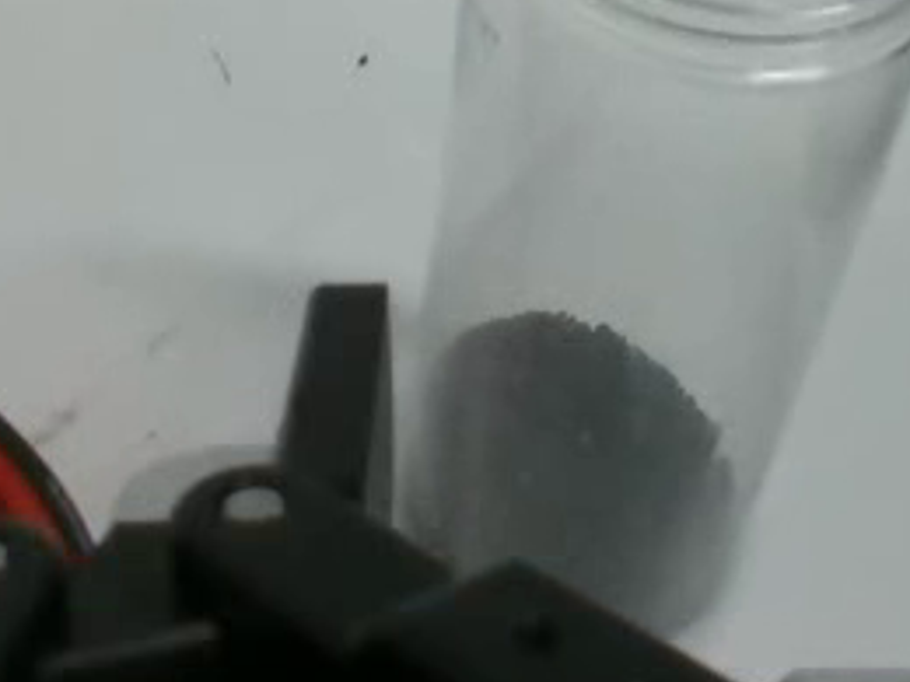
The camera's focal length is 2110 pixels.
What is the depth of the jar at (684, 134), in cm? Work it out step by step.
Actual size ~ 6.0 cm
Opposite edges: (452, 76), (877, 182)
Size in the image = sqrt((877 - 452)**2 + (182 - 76)**2) = 438 px
Depth = focal length * actual size / size in the image = 2110 * 6.0 / 438 = 28.9 cm
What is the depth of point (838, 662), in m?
0.383
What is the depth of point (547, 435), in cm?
32.1
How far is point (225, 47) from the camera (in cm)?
46.1
